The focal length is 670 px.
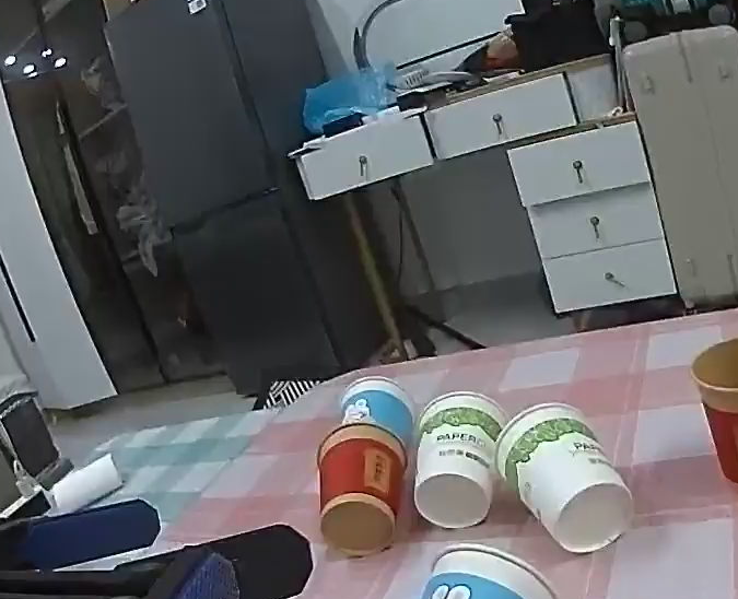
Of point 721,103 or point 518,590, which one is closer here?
point 518,590

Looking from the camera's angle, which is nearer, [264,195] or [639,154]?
[639,154]

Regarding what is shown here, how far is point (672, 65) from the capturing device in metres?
1.454

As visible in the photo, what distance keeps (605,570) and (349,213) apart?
6.367 ft

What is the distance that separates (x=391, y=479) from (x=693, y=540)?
226 mm

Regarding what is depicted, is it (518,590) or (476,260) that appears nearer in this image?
(518,590)

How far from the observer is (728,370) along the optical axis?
1.257 ft

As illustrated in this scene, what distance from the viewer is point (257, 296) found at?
2.260 metres

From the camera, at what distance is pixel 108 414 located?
2927 millimetres

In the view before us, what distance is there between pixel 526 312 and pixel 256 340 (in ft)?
3.085

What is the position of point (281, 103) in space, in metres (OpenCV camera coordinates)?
(-0.305, -0.646, 2.151)

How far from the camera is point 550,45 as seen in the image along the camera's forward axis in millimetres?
1649

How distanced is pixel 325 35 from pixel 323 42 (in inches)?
1.03

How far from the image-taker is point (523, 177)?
1.739 m

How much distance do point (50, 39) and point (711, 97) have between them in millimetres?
2484

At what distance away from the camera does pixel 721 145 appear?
1.468 meters

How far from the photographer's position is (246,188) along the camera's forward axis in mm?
2120

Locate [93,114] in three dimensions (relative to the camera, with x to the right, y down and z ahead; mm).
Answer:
(-1136, -754, 2491)

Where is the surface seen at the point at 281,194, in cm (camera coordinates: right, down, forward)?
(-28.2, -33.2, 210.0)

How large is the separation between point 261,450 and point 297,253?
56.47 inches

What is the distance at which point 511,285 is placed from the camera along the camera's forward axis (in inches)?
94.48

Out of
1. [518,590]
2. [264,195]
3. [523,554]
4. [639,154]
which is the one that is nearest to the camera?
[518,590]

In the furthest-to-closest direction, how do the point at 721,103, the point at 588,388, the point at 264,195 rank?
the point at 264,195, the point at 721,103, the point at 588,388
